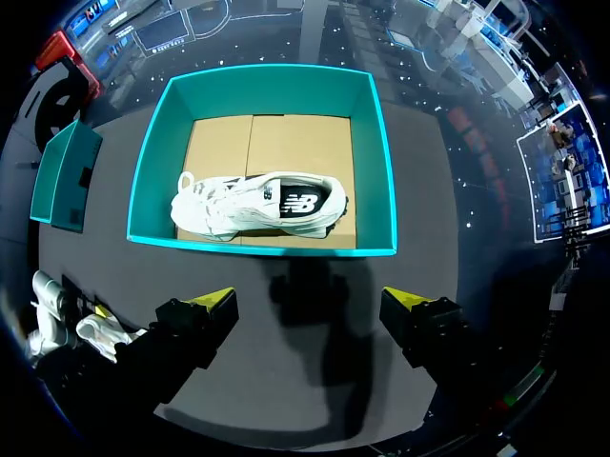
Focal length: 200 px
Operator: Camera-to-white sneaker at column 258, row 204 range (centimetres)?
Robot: 25.8 centimetres
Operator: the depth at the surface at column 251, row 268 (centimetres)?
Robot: 34.7 centimetres
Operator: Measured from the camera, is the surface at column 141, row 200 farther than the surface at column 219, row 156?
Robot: Nope
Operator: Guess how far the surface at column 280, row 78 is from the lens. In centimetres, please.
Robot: 28.8 centimetres
